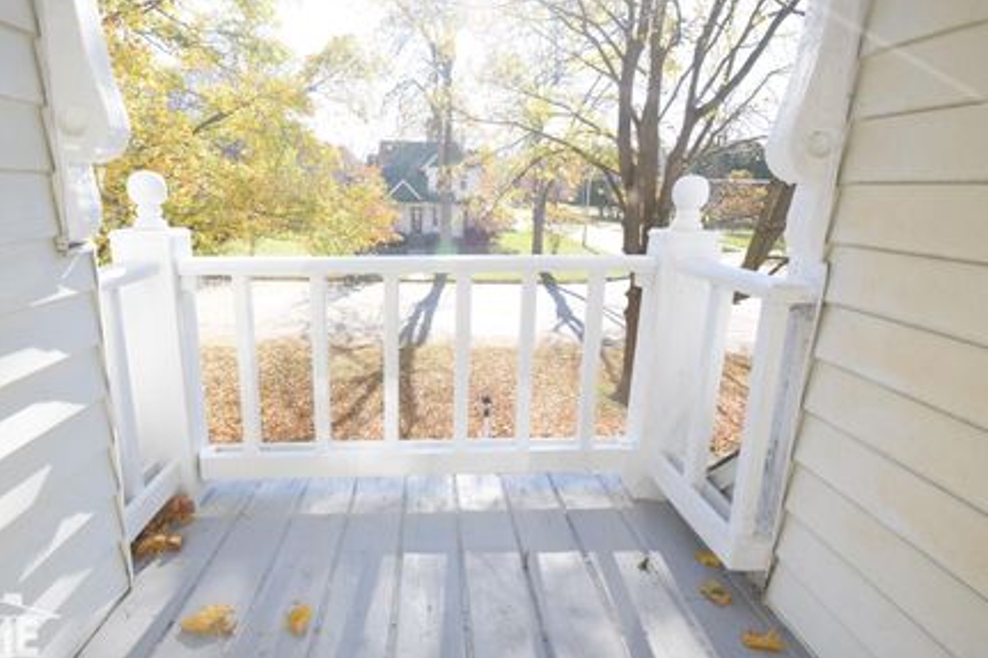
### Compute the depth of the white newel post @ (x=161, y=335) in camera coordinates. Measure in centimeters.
204.8 cm, roughly.

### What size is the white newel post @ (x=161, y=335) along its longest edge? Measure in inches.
Probably 40.1 in.

